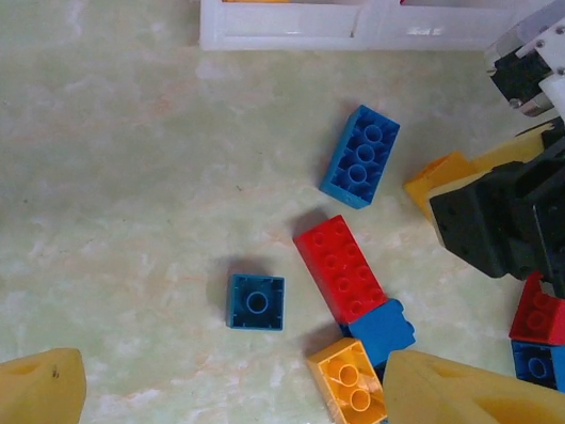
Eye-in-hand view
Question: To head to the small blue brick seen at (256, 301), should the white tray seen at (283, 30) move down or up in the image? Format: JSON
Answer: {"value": "down"}

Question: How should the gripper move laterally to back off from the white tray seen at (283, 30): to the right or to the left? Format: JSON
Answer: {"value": "left"}

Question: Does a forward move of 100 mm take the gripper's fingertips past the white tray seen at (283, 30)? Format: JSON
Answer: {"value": false}

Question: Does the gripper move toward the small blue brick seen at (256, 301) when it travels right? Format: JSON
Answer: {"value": true}

